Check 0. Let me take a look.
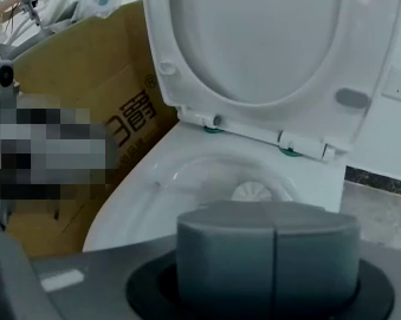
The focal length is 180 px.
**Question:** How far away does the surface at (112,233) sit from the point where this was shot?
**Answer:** Approximately 31.4 centimetres

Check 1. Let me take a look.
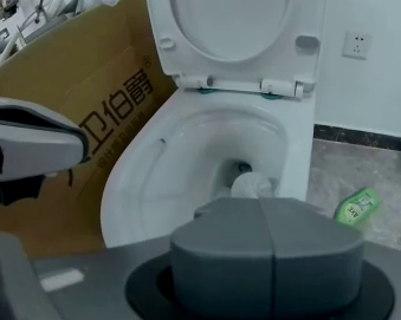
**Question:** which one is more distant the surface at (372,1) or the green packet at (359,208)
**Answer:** The green packet at (359,208)

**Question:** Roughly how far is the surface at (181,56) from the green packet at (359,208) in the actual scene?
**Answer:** Approximately 70.9 centimetres

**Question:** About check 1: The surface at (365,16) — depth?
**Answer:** Approximately 24.7 centimetres

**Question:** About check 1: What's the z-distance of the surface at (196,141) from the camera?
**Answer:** Approximately 48.8 centimetres

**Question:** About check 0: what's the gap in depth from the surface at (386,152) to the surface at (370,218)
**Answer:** Approximately 7.5 centimetres

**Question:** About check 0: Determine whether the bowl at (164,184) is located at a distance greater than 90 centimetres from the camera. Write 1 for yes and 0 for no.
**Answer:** 0

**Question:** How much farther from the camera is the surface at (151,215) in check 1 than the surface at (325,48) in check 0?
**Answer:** 24.8 centimetres

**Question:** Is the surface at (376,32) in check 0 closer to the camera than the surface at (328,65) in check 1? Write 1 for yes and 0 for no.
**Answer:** 1

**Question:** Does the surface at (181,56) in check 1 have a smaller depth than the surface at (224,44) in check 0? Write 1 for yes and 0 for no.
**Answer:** 0

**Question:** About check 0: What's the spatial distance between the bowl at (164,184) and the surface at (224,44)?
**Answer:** Approximately 29.5 centimetres

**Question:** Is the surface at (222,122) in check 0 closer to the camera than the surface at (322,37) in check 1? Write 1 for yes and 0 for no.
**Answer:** 0

